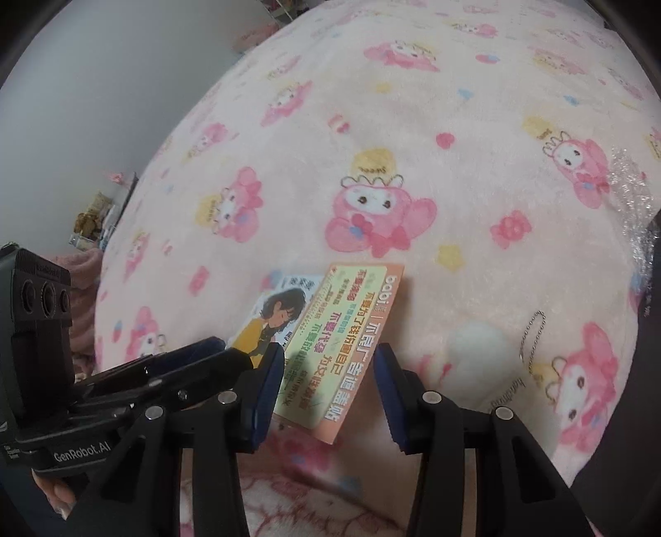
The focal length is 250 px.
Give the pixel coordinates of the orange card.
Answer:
[331,351]

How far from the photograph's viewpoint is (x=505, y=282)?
13.4 centimetres

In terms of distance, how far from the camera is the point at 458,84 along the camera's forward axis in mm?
177

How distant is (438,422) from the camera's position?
6.4 cm

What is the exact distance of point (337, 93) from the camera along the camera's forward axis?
0.23 meters

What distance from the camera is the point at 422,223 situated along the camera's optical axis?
16.8cm

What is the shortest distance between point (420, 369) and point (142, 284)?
1.105 ft

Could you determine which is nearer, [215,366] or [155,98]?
[215,366]

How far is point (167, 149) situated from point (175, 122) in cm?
127.7

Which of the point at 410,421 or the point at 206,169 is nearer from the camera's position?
the point at 410,421

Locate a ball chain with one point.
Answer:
(524, 338)

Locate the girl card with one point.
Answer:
(273,314)

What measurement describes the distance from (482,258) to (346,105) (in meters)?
0.20

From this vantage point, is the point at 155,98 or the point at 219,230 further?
the point at 155,98

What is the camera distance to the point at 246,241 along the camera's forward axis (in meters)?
0.23

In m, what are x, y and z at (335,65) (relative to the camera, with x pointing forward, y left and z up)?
(0.232, -0.008, 0.270)

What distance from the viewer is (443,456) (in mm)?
51

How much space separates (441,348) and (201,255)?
0.804 ft

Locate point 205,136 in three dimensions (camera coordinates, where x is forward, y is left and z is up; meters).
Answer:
(0.352, 0.212, 0.252)

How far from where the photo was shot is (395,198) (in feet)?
0.59
